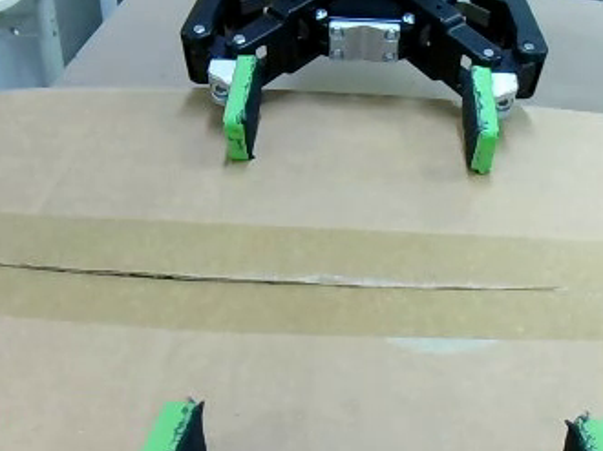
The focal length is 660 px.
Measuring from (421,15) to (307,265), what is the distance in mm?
127

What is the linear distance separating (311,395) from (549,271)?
91 millimetres

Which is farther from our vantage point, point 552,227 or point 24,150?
point 24,150

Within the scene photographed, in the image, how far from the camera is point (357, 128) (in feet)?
0.891

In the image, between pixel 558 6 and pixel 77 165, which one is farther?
pixel 558 6

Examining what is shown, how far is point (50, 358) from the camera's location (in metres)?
0.170

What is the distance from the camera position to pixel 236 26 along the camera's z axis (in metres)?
0.282

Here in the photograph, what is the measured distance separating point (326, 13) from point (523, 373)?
17.3 centimetres

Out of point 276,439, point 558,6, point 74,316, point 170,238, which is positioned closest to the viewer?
point 276,439

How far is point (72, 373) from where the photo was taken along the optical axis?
0.166m

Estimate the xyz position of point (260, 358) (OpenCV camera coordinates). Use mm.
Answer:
(-11, 35, 171)

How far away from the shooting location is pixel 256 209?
0.228 meters

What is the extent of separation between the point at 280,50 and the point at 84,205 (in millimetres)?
103

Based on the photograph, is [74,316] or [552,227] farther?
[552,227]

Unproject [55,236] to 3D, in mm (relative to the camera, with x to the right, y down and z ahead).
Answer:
(-83, 3, 213)

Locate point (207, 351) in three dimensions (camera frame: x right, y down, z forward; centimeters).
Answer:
(-2.5, 3.3, 17.3)

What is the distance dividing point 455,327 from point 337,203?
67 millimetres

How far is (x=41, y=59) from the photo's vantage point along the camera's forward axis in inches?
39.66

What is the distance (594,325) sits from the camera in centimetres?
18.1

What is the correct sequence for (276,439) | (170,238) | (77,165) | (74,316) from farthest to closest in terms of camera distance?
(77,165)
(170,238)
(74,316)
(276,439)

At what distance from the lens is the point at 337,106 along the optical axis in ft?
0.938

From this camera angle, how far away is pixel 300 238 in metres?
0.215

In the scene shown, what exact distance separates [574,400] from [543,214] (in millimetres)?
86
